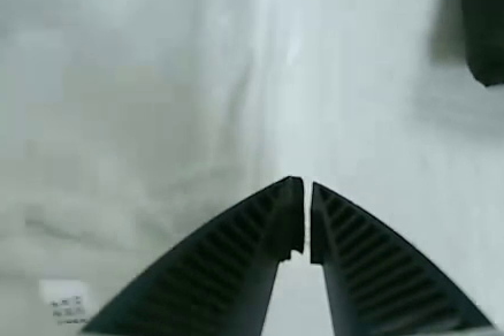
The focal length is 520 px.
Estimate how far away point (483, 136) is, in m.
0.179
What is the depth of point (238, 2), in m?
0.170
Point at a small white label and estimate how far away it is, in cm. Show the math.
Pixel: (68, 298)
Endpoints: (45, 302), (92, 302)
Apparent span = 92 - 45 = 47 px
True span: about 1.4 cm
Depth = focal length * true span / apparent span = 520 * 1.4 / 47 = 15.5 cm
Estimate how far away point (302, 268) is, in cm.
16.7
